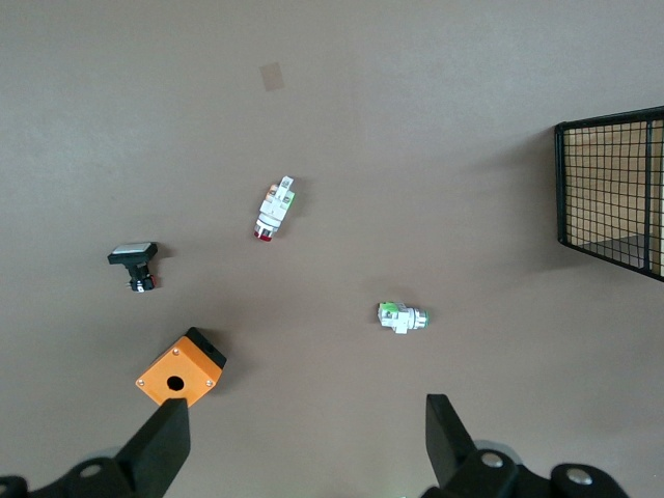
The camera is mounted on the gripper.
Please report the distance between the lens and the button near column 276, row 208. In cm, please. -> 48 centimetres
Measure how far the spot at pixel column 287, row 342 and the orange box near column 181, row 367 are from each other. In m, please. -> 0.14 metres
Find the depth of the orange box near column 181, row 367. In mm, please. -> 499 millimetres
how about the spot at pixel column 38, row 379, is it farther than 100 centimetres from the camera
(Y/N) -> N
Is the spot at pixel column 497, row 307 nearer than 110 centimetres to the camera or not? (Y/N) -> Y
